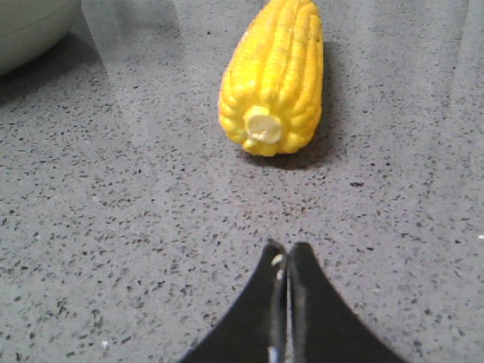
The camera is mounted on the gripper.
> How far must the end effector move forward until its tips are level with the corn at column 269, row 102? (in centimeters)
Roughly 9.0 centimeters ahead of the tips.
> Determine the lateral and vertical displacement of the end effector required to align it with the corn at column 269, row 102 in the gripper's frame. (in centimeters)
Move 0.7 centimeters to the left and 2.6 centimeters up.
